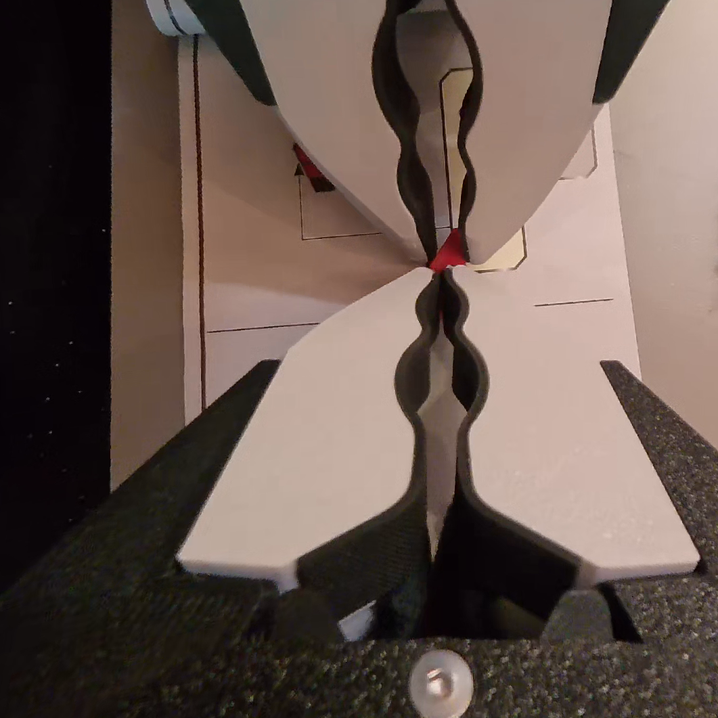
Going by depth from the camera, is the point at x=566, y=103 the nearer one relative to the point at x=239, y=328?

Yes

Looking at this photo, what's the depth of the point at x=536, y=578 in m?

0.068 metres

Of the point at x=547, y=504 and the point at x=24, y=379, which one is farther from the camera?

The point at x=24, y=379

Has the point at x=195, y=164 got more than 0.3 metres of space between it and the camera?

No

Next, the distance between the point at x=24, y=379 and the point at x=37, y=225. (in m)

0.046 metres

